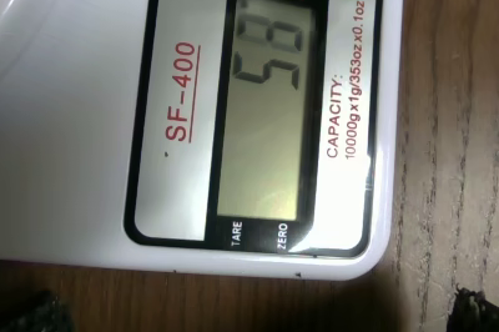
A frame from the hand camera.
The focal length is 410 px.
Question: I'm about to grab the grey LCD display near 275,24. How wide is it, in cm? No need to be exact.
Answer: around 2 centimeters

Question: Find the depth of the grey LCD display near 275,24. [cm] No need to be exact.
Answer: around 10 centimeters

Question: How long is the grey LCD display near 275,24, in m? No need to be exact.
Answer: around 0.05 meters

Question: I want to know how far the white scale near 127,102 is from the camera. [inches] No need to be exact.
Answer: around 4 inches

